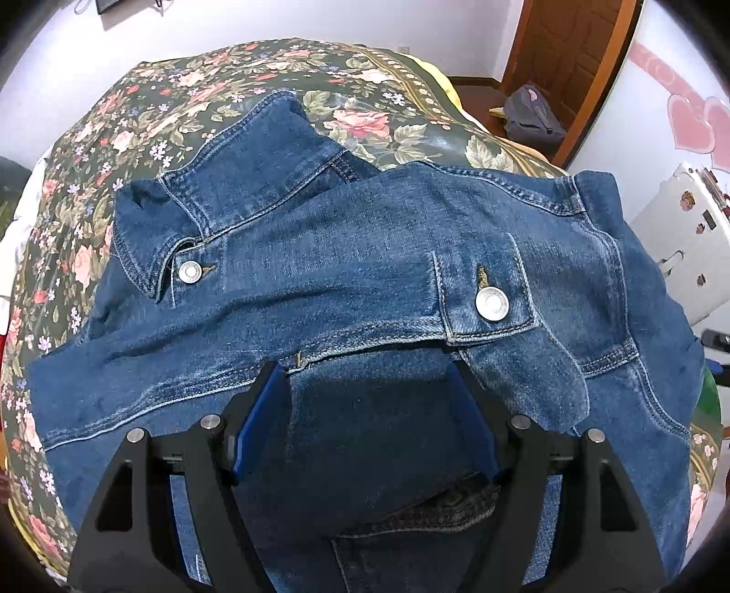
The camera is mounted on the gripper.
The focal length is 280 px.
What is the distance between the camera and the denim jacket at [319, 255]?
around 15.6 cm
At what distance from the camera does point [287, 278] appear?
around 14.8 cm
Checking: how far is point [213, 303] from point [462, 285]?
around 13.6 cm
